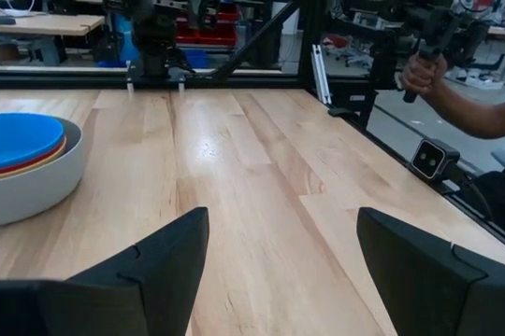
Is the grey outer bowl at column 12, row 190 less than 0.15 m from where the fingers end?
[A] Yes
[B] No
B
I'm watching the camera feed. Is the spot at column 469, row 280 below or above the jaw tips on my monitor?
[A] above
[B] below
B
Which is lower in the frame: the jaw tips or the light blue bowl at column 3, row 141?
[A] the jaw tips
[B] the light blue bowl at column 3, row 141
A
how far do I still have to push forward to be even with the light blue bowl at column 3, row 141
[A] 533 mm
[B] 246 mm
B
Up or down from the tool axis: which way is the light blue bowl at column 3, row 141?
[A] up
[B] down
B
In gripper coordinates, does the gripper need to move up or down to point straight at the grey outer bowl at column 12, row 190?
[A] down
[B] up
A
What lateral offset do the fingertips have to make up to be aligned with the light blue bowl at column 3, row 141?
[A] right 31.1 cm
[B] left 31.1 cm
B
